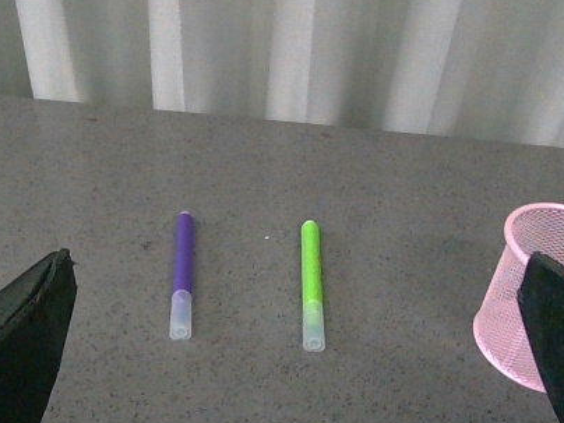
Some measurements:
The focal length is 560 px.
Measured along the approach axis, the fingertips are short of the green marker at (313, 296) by 238 mm.
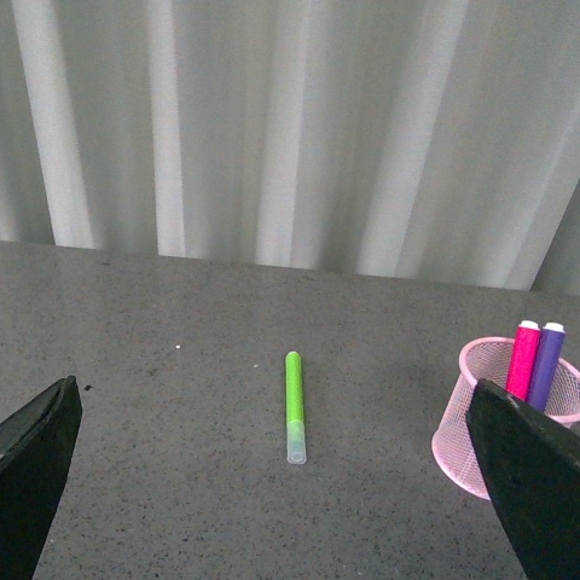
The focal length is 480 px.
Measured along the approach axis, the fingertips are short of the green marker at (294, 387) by 279 mm.
